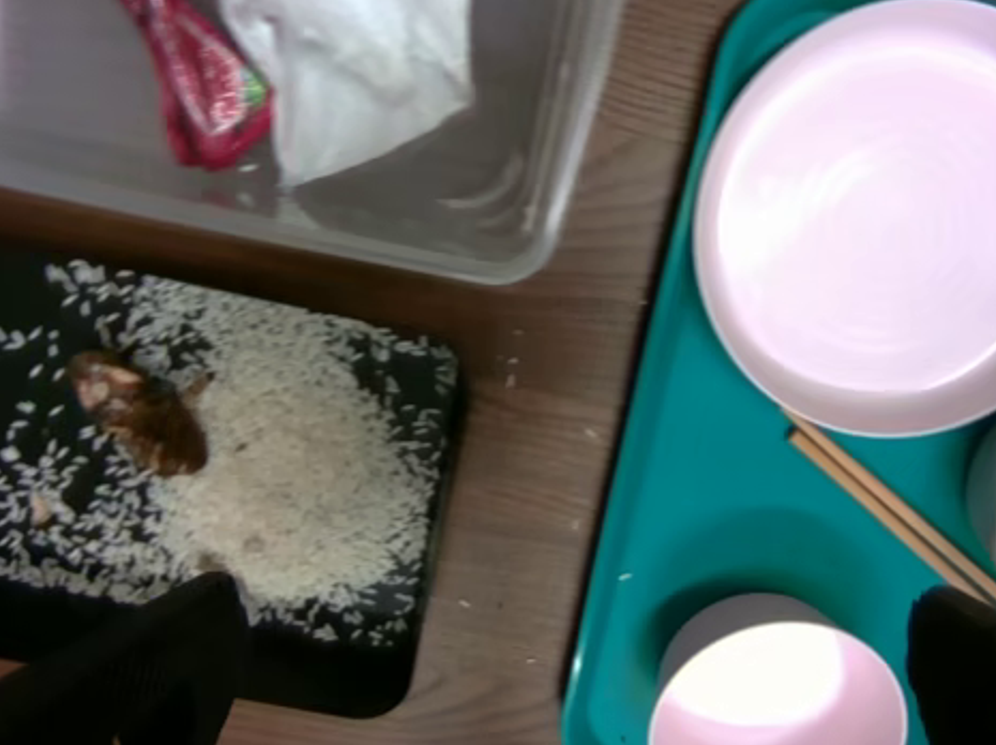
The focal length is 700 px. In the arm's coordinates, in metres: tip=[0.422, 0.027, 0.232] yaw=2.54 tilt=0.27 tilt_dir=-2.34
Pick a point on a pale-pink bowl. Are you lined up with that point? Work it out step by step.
Pale-pink bowl: pixel (909, 221)
Spot straight below the gripper: (555, 343)
Offset right in the image ≈ 0.161 m
Offset up in the image ≈ 0.058 m
Image right, in the arm's axes = (cos(yaw), sin(yaw)) = (cos(2.54), sin(2.54)) = (-0.824, 0.566)
Image up, in the arm's axes = (-sin(yaw), cos(yaw)) = (-0.566, -0.824)
Move = offset right × image right + offset up × image up = 0.161 × (-0.824, 0.566) + 0.058 × (-0.566, -0.824) = (-0.165, 0.043) m
Target = tip + move = (0.422, 0.027) + (-0.165, 0.043) = (0.257, 0.070) m
Length of the move = √((-0.165)² + 0.043²) = 0.171 m
Lined up (within 0.02 m)? 0.171 ≥ 0.02, so no
